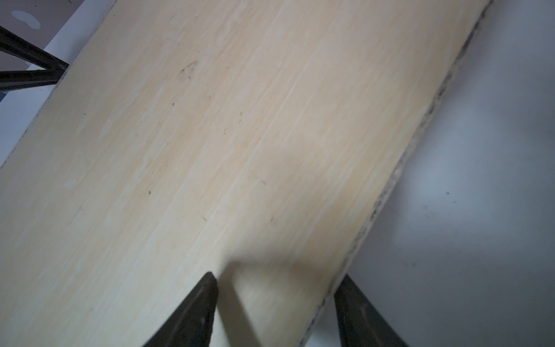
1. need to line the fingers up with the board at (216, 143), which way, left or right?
My answer: left.
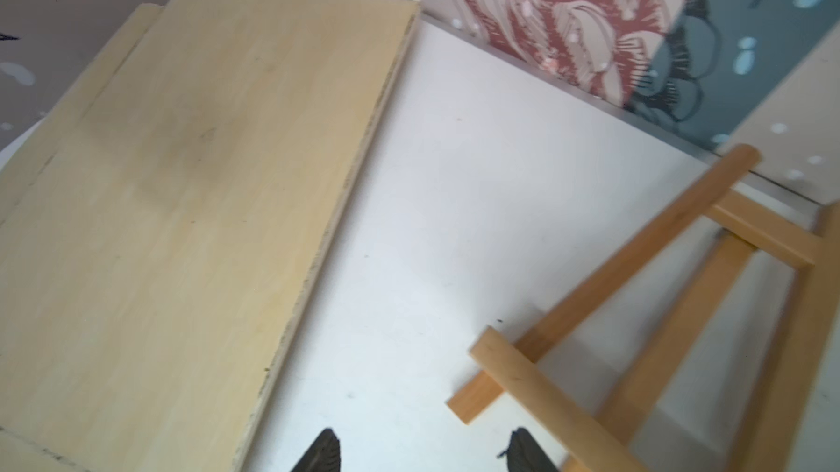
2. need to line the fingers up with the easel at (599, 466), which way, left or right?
My answer: right.
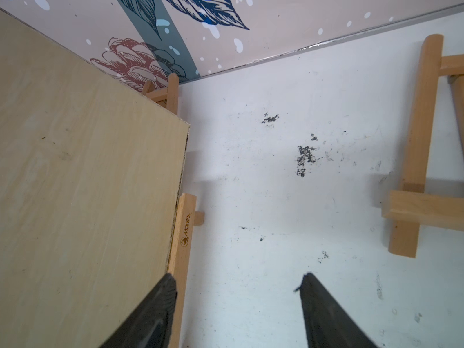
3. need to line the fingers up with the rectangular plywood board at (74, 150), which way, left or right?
My answer: left.
